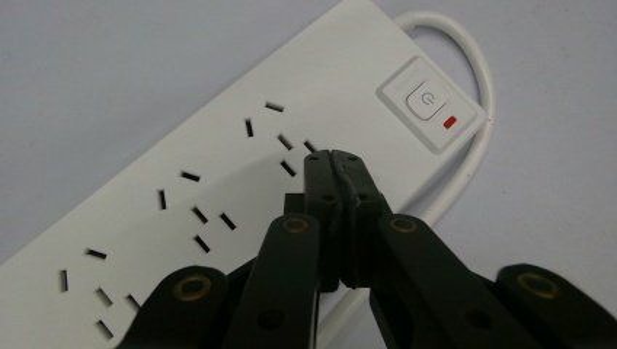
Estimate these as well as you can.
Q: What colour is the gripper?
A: Black
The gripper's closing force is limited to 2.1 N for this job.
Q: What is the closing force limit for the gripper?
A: 2.1 N
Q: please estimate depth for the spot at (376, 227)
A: ~76 millimetres
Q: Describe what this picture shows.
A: A robot gripper is held over a power strip with several sockets, a power button and a cable, lying on a plain pale surface.
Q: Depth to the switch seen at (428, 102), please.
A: ~134 millimetres
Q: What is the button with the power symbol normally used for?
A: It is used to turn the device on or off.
